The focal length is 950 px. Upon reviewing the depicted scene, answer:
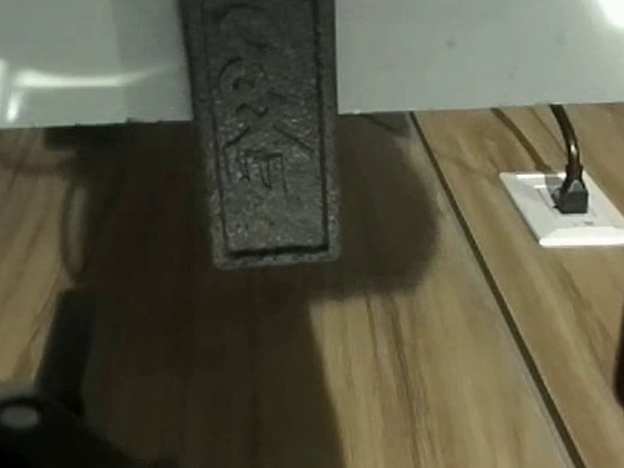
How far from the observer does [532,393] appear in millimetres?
623

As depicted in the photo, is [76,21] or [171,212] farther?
[171,212]

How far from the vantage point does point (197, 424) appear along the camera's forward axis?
0.61 m

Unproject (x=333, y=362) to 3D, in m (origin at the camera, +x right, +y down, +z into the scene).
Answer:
(0.014, 0.088, 0.658)

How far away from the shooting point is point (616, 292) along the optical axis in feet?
2.42

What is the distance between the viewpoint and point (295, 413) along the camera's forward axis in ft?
2.01

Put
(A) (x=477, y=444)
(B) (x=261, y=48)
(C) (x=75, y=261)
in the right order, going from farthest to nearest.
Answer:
(C) (x=75, y=261) → (A) (x=477, y=444) → (B) (x=261, y=48)

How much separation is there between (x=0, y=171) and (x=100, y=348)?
1.302ft

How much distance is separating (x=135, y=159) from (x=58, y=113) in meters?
0.67

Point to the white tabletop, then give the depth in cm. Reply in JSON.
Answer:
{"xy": [470, 0], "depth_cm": 33.1}

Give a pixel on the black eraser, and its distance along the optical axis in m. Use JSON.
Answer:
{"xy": [264, 89], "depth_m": 0.307}

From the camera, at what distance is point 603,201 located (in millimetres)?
866

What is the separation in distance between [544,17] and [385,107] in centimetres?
6.1

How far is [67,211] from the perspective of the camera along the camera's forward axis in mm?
902

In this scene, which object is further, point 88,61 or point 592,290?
point 592,290

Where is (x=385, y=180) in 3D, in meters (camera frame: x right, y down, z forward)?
(0.069, -0.052, 0.928)

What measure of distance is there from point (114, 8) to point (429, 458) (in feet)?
1.15

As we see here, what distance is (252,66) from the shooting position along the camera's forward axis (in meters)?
0.30

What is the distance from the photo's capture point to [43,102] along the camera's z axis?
13.51 inches
